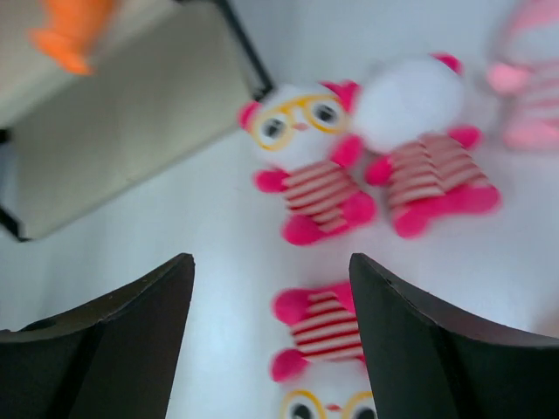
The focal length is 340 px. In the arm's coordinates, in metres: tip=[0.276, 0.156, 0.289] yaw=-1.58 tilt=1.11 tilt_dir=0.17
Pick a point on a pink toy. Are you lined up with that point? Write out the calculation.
Pink toy: at (319, 316)
Spot straight below the gripper: (353, 275)
Offset right in the picture ≈ -0.030 m
Offset up in the picture ≈ -0.043 m
Picture right, in the arm's axes = (cos(yaw), sin(yaw)) = (cos(-1.58), sin(-1.58)) = (-0.009, -1.000)
Picture up, in the arm's axes = (-sin(yaw), cos(yaw)) = (1.000, -0.009)
Move = offset right × picture right + offset up × picture up = -0.030 × (-0.009, -1.000) + (-0.043) × (1.000, -0.009) = (-0.043, 0.030) m
Goal = tip + move = (0.276, 0.156) + (-0.043, 0.030) = (0.233, 0.186) m
Distance to move = √((-0.043)² + 0.030²) = 0.052 m
Lined up (within 0.02 m)? 0.052 ≥ 0.02, so no
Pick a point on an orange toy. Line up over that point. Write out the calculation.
Orange toy: at (79, 21)
Spot straight below the gripper: (353, 275)
Offset right in the picture ≈ -0.174 m
Offset up in the picture ≈ 0.190 m
Picture right, in the arm's axes = (cos(yaw), sin(yaw)) = (cos(-1.58), sin(-1.58)) = (-0.009, -1.000)
Picture up, in the arm's axes = (-sin(yaw), cos(yaw)) = (1.000, -0.009)
Move = offset right × picture right + offset up × picture up = -0.174 × (-0.009, -1.000) + 0.190 × (1.000, -0.009) = (0.192, 0.172) m
Goal = tip + move = (0.276, 0.156) + (0.192, 0.172) = (0.468, 0.328) m
Distance to move = √(0.192² + 0.172²) = 0.258 m
Lined up before moving (within 0.02 m)? 0.258 ≥ 0.02, so no
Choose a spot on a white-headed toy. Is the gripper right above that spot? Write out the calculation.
White-headed toy: at (410, 102)
Spot straight below the gripper: (353, 275)
Offset right in the picture ≈ 0.074 m
Offset up in the picture ≈ 0.174 m
Picture right, in the arm's axes = (cos(yaw), sin(yaw)) = (cos(-1.58), sin(-1.58)) = (-0.009, -1.000)
Picture up, in the arm's axes = (-sin(yaw), cos(yaw)) = (1.000, -0.009)
Move = offset right × picture right + offset up × picture up = 0.074 × (-0.009, -1.000) + 0.174 × (1.000, -0.009) = (0.173, -0.076) m
Goal = tip + move = (0.276, 0.156) + (0.173, -0.076) = (0.449, 0.080) m
Distance to move = √(0.173² + (-0.076)²) = 0.189 m
Lined up (within 0.02 m)? 0.189 ≥ 0.02, so no
